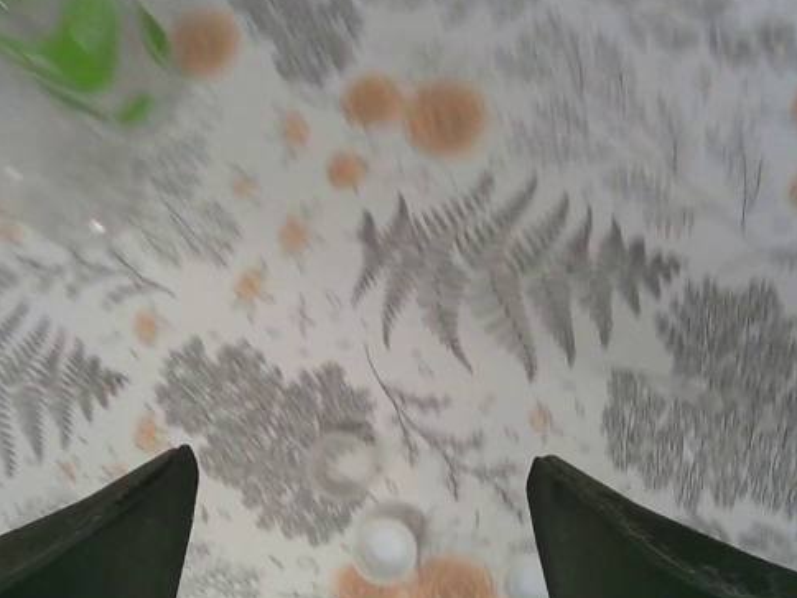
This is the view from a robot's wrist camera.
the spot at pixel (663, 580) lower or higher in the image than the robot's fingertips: Lower
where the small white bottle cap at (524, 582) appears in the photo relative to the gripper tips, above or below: Below
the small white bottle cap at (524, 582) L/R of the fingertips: Right
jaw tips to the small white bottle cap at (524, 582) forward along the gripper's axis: 4.1 cm
